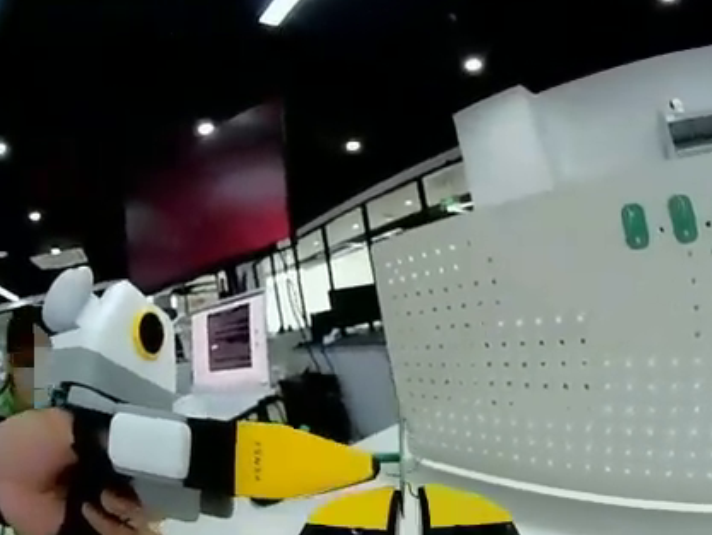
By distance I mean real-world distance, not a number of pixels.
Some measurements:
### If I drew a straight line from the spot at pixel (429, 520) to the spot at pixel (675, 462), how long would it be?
Approx. 36.2 cm

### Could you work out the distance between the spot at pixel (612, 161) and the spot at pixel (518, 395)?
Approx. 255.2 cm

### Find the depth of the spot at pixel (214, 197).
Approx. 78.7 cm

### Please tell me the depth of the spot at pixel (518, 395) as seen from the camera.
Approx. 38.6 cm

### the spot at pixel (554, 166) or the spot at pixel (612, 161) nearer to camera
The spot at pixel (612, 161)

